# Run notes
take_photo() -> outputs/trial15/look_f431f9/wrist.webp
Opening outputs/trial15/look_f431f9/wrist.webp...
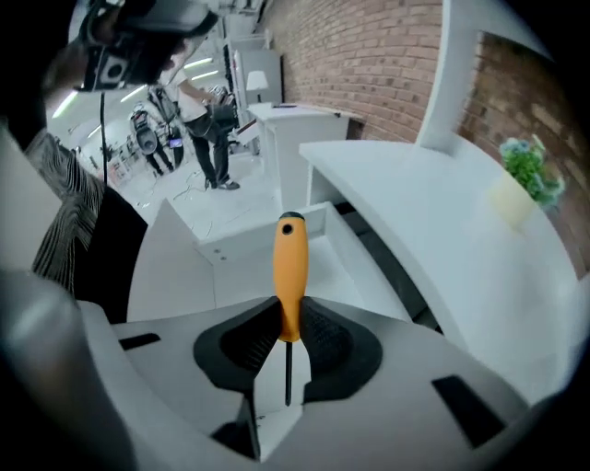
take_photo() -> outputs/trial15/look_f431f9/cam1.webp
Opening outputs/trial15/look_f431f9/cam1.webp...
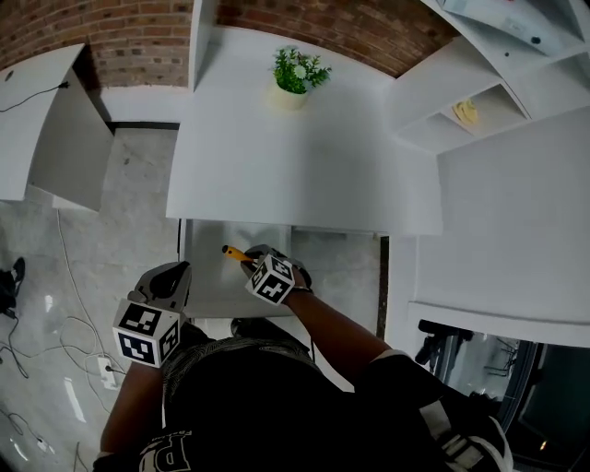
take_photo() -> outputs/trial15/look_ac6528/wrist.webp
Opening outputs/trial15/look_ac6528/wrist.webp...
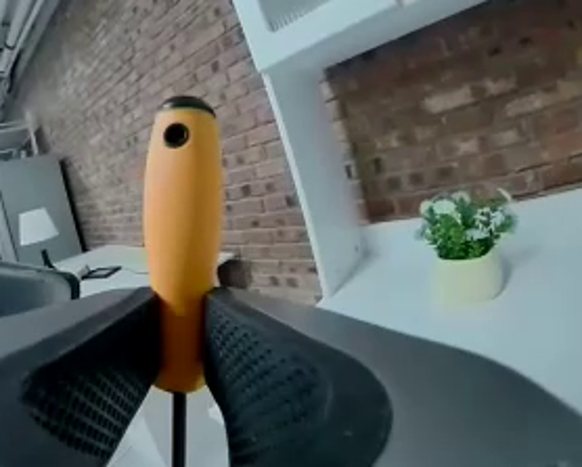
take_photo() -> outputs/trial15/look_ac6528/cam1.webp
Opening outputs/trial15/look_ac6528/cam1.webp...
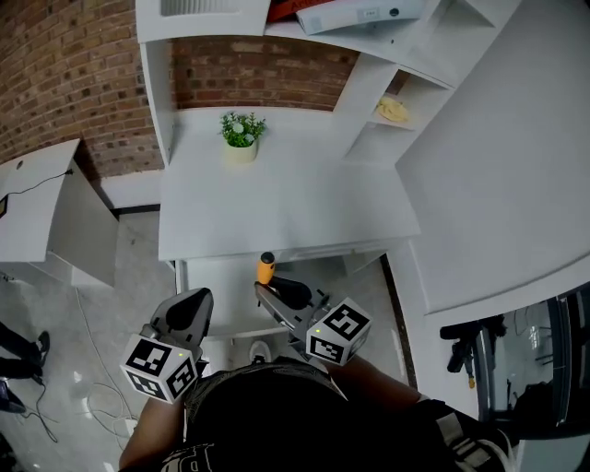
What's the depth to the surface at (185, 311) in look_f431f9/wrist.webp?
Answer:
About 165mm.
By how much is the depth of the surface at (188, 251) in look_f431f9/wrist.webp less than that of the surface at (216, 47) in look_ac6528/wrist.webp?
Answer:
735mm.
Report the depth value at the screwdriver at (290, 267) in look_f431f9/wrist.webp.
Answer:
About 106mm.
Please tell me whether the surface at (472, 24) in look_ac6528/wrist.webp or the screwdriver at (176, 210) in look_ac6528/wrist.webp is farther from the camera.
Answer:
The surface at (472, 24) in look_ac6528/wrist.webp.
